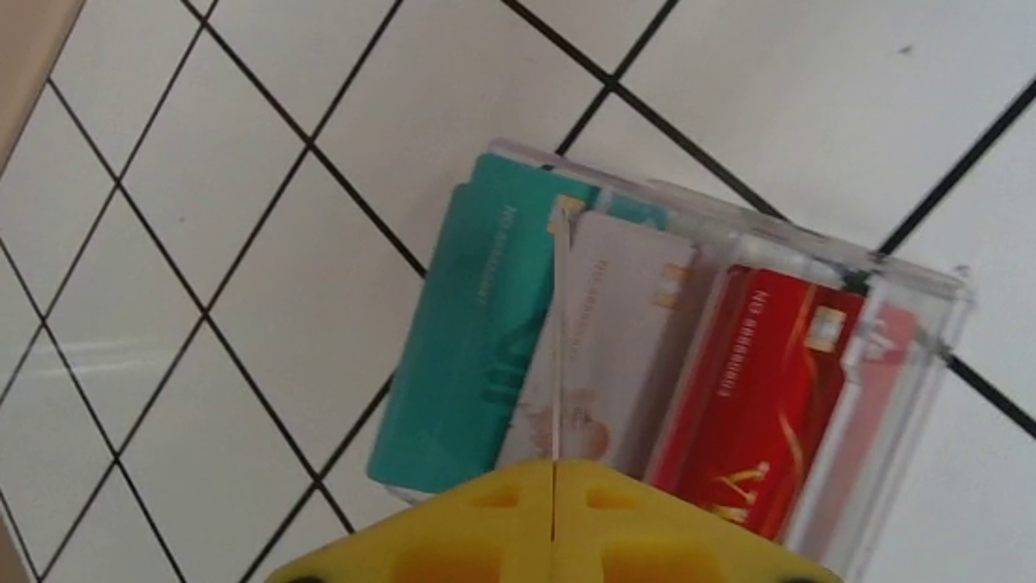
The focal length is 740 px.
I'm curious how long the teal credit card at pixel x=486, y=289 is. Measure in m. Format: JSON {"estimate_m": 0.093}
